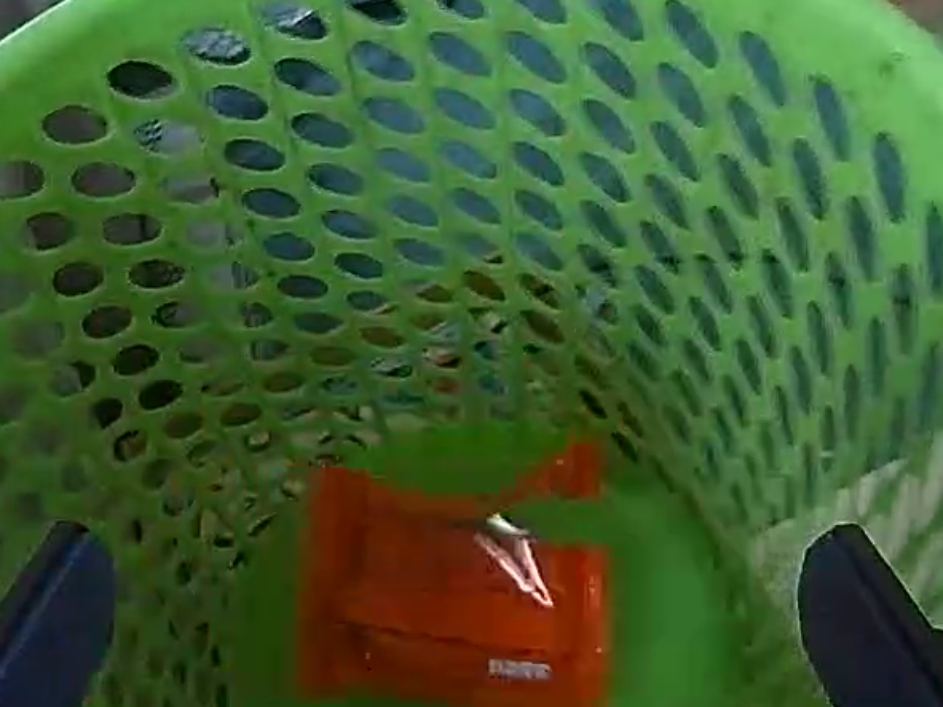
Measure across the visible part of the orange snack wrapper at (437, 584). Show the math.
Real size ≈ 11.7 cm
Edges: (300, 584), (611, 584)
Apparent size = 611 - 300 = 311 px
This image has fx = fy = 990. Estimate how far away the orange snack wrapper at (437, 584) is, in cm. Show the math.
Depth = focal length · real size / apparent size = 990 · 11.7 / 311 = 37.2 cm
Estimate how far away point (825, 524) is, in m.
0.25
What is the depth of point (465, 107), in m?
0.30
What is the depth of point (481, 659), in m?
0.34
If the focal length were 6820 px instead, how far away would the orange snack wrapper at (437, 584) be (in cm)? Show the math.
Depth = focal length · real size / apparent size = 6820 · 11.7 / 311 = 256.6 cm
